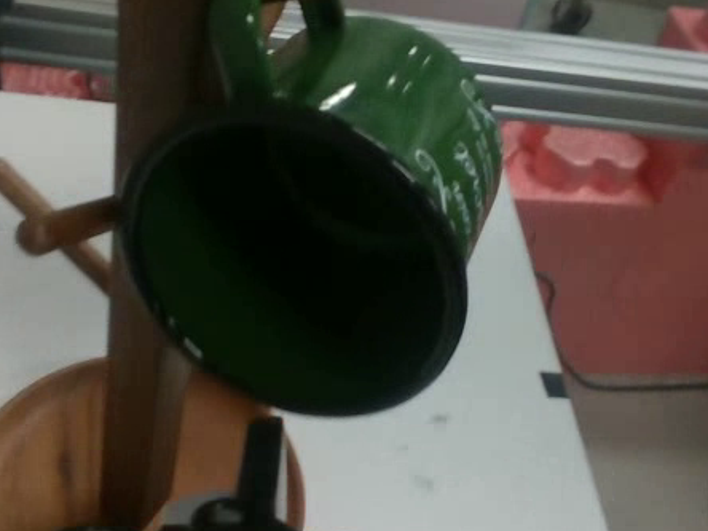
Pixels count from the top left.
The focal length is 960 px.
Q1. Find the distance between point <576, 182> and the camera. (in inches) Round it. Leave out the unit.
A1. 44

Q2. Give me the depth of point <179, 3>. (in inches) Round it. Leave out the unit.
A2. 9

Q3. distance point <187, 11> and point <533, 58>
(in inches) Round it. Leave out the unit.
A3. 27

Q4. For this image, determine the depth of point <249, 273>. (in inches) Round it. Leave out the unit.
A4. 12

